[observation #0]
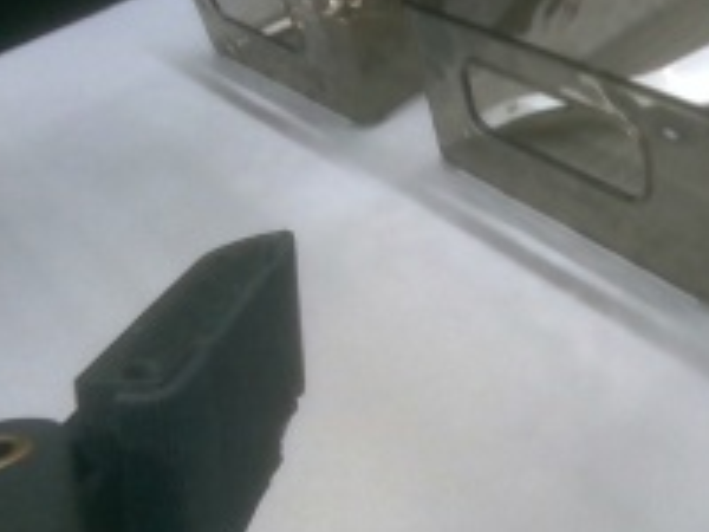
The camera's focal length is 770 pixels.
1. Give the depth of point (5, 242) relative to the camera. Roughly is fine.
0.37 m.
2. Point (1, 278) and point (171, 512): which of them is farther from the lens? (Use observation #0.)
Point (1, 278).
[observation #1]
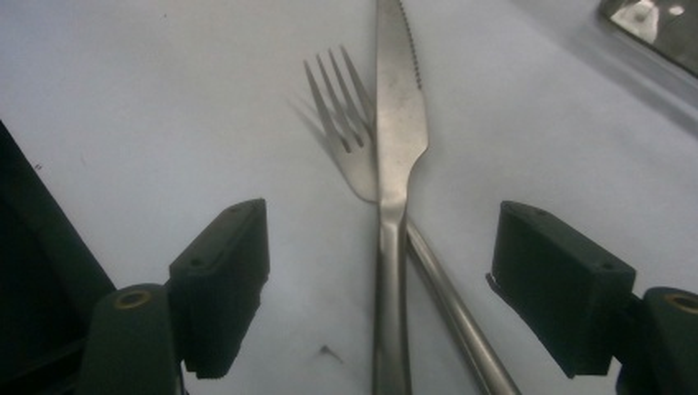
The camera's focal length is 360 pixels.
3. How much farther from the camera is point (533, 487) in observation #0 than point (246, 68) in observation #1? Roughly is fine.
0.04 m.
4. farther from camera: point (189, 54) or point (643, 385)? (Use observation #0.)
Point (189, 54).
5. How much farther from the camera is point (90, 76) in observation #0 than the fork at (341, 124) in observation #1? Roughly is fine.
0.32 m.
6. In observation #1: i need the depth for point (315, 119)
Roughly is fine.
0.16 m.
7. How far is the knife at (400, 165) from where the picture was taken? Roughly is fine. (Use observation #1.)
0.14 m.
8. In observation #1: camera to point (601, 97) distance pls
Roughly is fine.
0.16 m.
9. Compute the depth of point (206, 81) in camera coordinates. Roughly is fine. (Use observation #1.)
0.17 m.
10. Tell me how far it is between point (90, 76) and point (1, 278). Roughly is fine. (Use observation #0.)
0.17 m.
